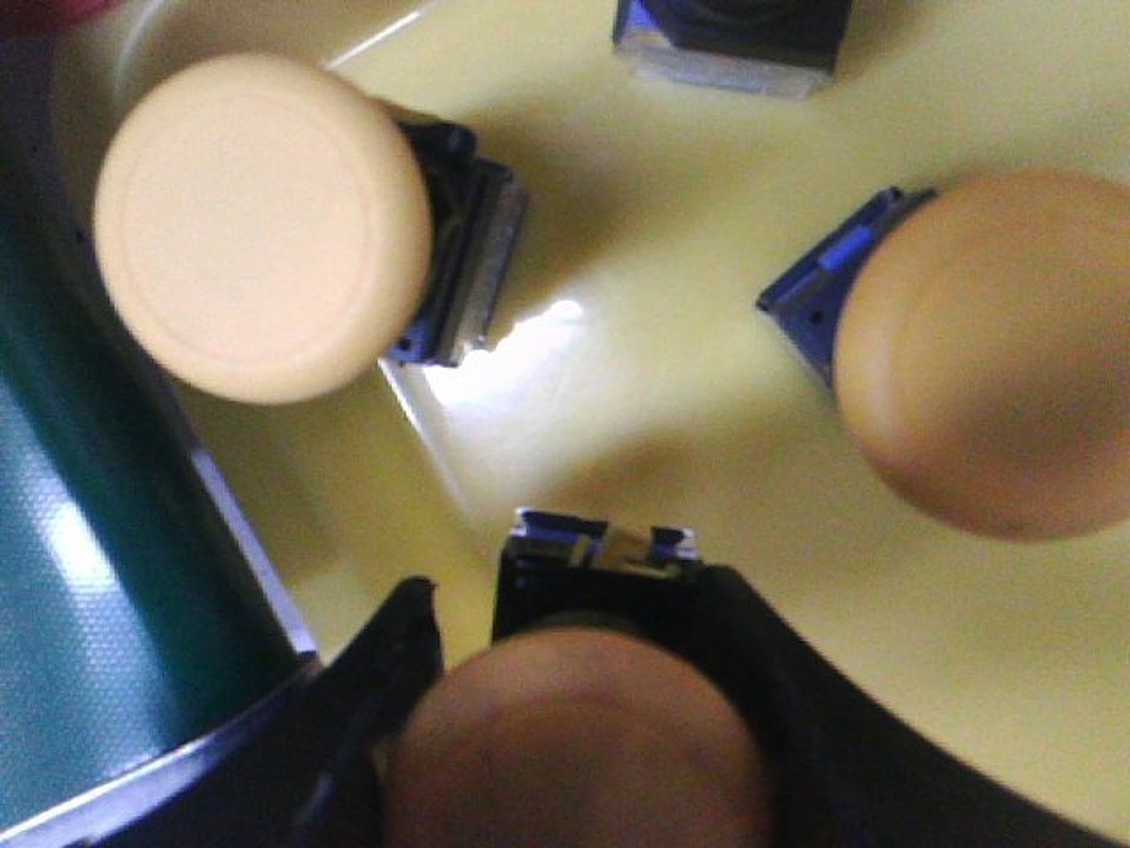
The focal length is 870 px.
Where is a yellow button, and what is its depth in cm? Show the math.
Location: (265, 219)
Endpoints: (263, 55), (263, 401)
Apparent span = 401 - 55 = 346 px
Actual span ≈ 3.8 cm
Distance = focal length · actual span / apparent span = 870 · 3.8 / 346 = 9.6 cm
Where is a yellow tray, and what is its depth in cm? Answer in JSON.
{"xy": [629, 396], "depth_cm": 17.1}
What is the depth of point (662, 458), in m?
0.17
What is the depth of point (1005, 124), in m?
0.16
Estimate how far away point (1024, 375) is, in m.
0.09
